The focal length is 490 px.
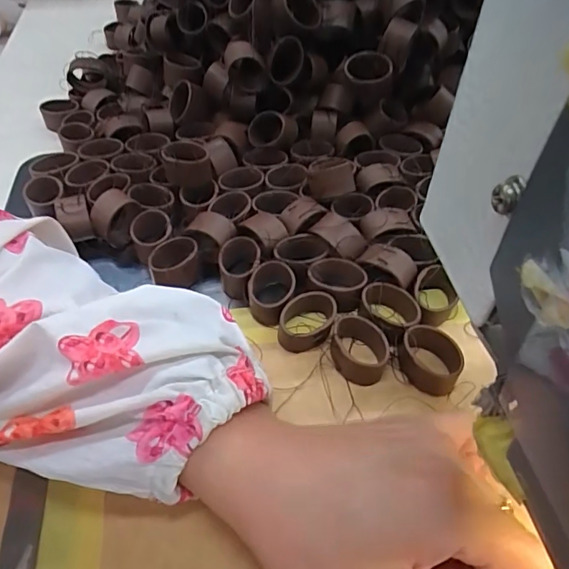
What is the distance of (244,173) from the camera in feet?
1.07

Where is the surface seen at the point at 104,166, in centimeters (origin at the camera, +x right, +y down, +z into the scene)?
(-12.3, -8.0, 33.1)

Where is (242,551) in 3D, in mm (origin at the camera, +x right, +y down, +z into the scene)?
(-17, 107, 194)

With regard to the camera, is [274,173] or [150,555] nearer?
[150,555]

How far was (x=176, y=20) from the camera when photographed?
36.1cm

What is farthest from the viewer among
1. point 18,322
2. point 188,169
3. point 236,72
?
point 236,72

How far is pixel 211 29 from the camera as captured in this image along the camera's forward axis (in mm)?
360

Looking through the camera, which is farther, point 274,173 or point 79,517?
point 274,173

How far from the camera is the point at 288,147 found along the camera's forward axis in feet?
1.14

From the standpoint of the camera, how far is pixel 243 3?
0.34 meters

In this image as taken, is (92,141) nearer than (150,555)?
No

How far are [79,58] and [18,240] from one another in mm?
256

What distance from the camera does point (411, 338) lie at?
0.807 ft

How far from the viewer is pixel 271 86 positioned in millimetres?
345

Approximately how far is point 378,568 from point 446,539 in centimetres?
2.3

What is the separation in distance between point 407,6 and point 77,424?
0.33 meters

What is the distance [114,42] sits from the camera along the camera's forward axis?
50.4 centimetres

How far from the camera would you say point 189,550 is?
19.3 cm

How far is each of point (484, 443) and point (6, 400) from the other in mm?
165

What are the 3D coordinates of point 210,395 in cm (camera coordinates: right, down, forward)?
(-2.6, 3.9, 17.2)

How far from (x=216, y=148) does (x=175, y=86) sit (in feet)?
0.26

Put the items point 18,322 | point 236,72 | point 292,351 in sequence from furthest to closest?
point 236,72
point 292,351
point 18,322

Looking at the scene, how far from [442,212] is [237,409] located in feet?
0.32
